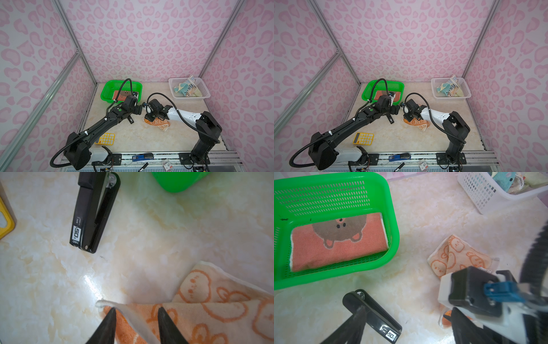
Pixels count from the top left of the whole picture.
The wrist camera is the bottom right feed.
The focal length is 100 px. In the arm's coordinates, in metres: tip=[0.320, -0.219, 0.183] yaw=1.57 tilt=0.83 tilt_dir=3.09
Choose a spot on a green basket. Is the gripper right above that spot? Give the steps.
Green basket: pixel (318, 194)
Going straight down, the gripper lands at: (403, 302)
Offset right in the picture ~ -0.248 m
Offset up in the picture ~ 0.275 m
Picture right, in the arm's axes = (cos(yaw), sin(yaw)) = (cos(1.57), sin(1.57)) = (0.001, 1.000)
Picture up, in the arm's axes = (-sin(yaw), cos(yaw)) = (-1.000, 0.001)
Move = offset right * picture right + offset up * picture up = -0.248 * (0.001, 1.000) + 0.275 * (-1.000, 0.001) = (-0.275, -0.248) m
Goal = tip + move = (0.320, -0.219) + (-0.275, -0.248) = (0.045, -0.467) m
Length of the move = sqrt((-0.275)**2 + (-0.248)**2) = 0.370 m
Lined up (within 0.02 m)? 0.370 >= 0.02, so no
